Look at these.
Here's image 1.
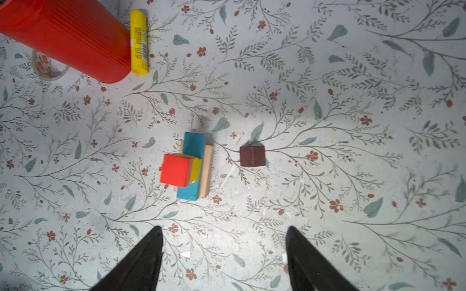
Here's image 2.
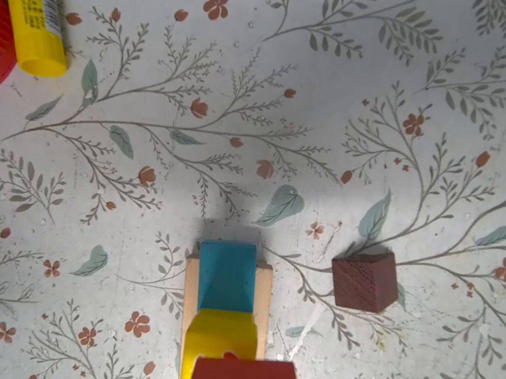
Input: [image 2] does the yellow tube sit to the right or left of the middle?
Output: left
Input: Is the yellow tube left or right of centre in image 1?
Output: left
